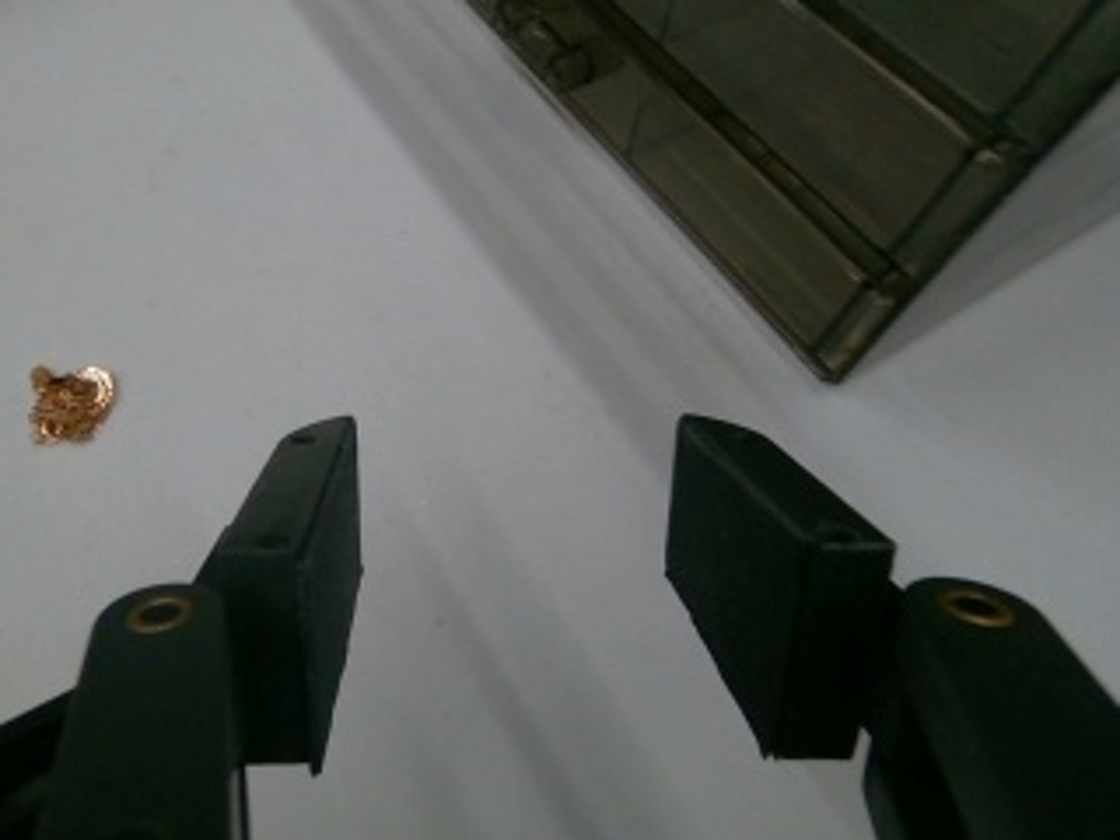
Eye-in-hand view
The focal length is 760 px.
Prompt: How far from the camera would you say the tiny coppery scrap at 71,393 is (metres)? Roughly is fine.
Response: Roughly 0.18 metres.

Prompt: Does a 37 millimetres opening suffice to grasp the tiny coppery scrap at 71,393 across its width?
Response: Yes.

